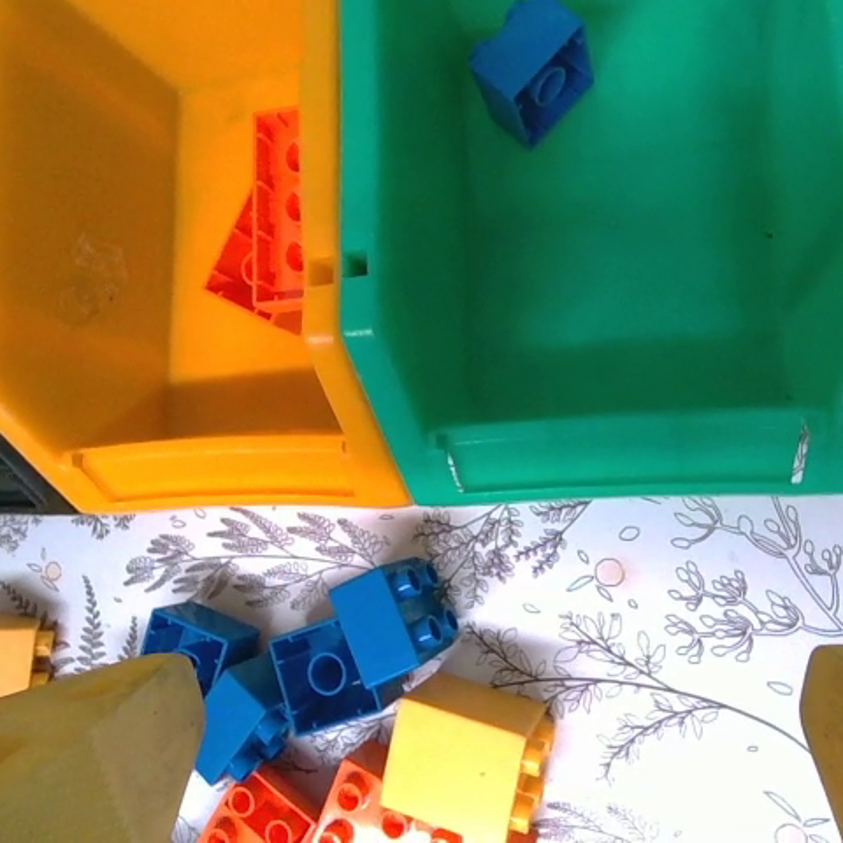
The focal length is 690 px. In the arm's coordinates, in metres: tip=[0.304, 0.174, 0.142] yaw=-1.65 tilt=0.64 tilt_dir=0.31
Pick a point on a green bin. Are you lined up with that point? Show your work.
Green bin: pixel (629, 448)
Spot straight below the gripper: (611, 590)
Offset right in the image ≈ 0.011 m
Offset up in the image ≈ 0.040 m
Image right, in the arm's axes = (cos(yaw), sin(yaw)) = (cos(-1.65), sin(-1.65)) = (-0.079, -0.997)
Image up, in the arm's axes = (-sin(yaw), cos(yaw)) = (0.997, -0.079)
Move = offset right × image right + offset up × image up = 0.011 × (-0.079, -0.997) + 0.040 × (0.997, -0.079) = (0.039, -0.014) m
New position = tip + move = (0.304, 0.174) + (0.039, -0.014) = (0.343, 0.160) m
Distance to move = √(0.039² + (-0.014)²) = 0.041 m
Lined up (within 0.02 m)? 0.041 ≥ 0.02, so no
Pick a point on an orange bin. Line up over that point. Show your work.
Orange bin: pixel (157, 464)
Spot straight below the gripper: (611, 590)
Offset right in the image ≈ -0.133 m
Offset up in the image ≈ 0.042 m
Image right, in the arm's axes = (cos(yaw), sin(yaw)) = (cos(-1.65), sin(-1.65)) = (-0.079, -0.997)
Image up, in the arm's axes = (-sin(yaw), cos(yaw)) = (0.997, -0.079)
Move = offset right × image right + offset up × image up = -0.133 × (-0.079, -0.997) + 0.042 × (0.997, -0.079) = (0.052, 0.129) m
New position = tip + move = (0.304, 0.174) + (0.052, 0.129) = (0.356, 0.303) m
Distance to move = √(0.052² + 0.129²) = 0.139 m
Lined up before the move (within 0.02 m)? 0.139 ≥ 0.02, so no
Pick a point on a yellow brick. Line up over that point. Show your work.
Yellow brick: pixel (462, 757)
Spot straight below the gripper: (611, 590)
Offset right in the image ≈ -0.040 m
Offset up in the image ≈ -0.042 m
Image right, in the arm's axes = (cos(yaw), sin(yaw)) = (cos(-1.65), sin(-1.65)) = (-0.079, -0.997)
Image up, in the arm's axes = (-sin(yaw), cos(yaw)) = (0.997, -0.079)
Move = offset right × image right + offset up × image up = -0.040 × (-0.079, -0.997) + (-0.042) × (0.997, -0.079) = (-0.039, 0.043) m
New position = tip + move = (0.304, 0.174) + (-0.039, 0.043) = (0.265, 0.217) m
Distance to move = √((-0.039)² + 0.043²) = 0.058 m
Lined up before the move (within 0.02 m)? 0.058 ≥ 0.02, so no
